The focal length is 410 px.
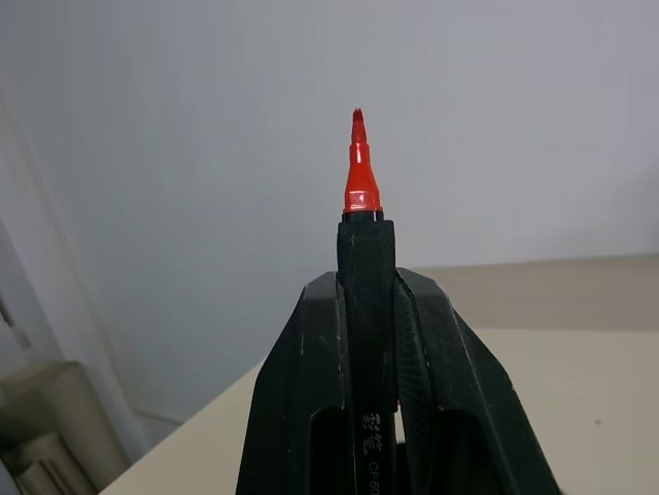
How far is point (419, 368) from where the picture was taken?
65 millimetres

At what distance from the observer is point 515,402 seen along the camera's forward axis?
0.06m

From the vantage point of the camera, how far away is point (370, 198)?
0.313 ft

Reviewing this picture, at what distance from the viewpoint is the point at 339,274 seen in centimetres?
9.2

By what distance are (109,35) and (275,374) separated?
991 millimetres

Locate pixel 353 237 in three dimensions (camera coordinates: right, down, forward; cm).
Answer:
(0.5, -0.3, 9.1)

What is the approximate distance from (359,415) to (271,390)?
0.03 metres

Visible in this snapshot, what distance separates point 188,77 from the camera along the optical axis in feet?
2.54

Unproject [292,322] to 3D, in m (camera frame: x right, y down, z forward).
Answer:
(-0.007, 0.014, 0.076)

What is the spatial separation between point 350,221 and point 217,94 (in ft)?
2.48

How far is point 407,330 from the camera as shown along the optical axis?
0.07 meters

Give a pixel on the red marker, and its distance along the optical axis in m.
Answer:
(358, 182), 0.097 m

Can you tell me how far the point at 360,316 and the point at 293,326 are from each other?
0.02 m

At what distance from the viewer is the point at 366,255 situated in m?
0.09

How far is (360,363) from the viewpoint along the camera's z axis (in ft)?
0.29
